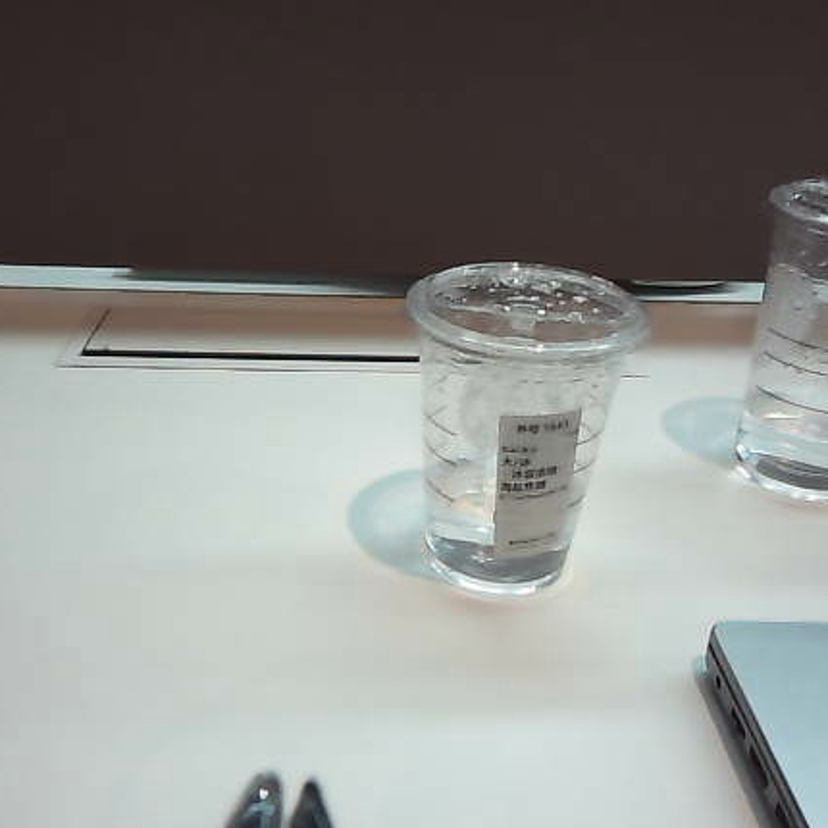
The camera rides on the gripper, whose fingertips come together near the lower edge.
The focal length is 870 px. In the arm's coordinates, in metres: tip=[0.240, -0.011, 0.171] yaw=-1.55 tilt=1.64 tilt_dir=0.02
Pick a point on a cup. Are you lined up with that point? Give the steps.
Cup: at (522, 434)
Where the gripper would land if lowered straight down: below the picture
Offset right in the picture ~ 0.064 m
Offset up in the picture ~ 0.236 m
Picture right, in the arm's axes = (cos(yaw), sin(yaw)) = (cos(-1.55), sin(-1.55)) = (0.021, -1.000)
Picture up, in the arm's axes = (-sin(yaw), cos(yaw)) = (1.000, 0.021)
Move = offset right * picture right + offset up * picture up = 0.064 * (0.021, -1.000) + 0.236 * (1.000, 0.021) = (0.237, -0.059) m
Target = tip + move = (0.240, -0.011) + (0.237, -0.059) = (0.477, -0.070) m
Distance to move = sqrt(0.237**2 + (-0.059)**2) = 0.244 m
Lined up (within 0.02 m)? 0.244 >= 0.02, so no
